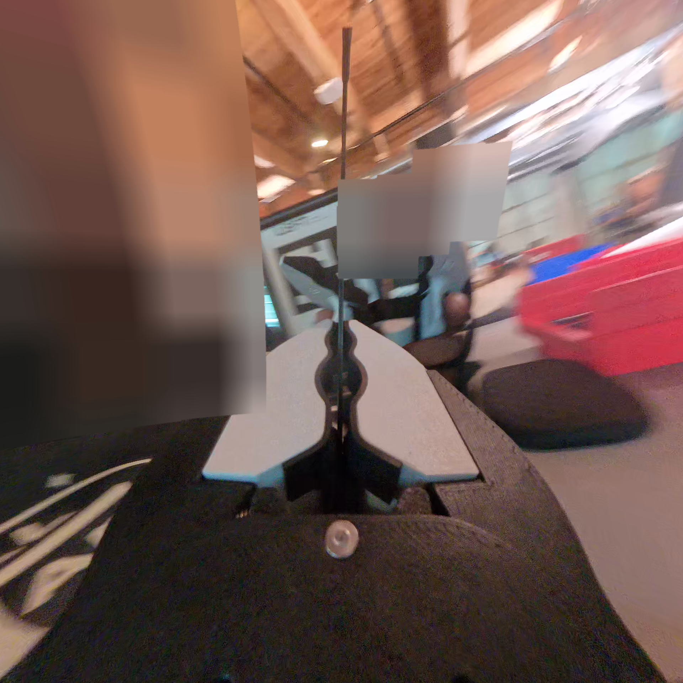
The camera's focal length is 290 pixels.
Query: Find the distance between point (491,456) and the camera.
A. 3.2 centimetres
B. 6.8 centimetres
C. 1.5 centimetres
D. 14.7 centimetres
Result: B
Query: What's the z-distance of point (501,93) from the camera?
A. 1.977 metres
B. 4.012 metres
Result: B
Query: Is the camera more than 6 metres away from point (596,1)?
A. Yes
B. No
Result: B
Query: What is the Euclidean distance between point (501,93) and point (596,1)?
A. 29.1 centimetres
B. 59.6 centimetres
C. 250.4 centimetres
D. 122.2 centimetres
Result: D
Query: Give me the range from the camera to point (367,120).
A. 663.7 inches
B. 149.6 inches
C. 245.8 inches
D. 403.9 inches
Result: B
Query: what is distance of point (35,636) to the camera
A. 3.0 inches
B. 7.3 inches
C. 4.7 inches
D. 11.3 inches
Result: C
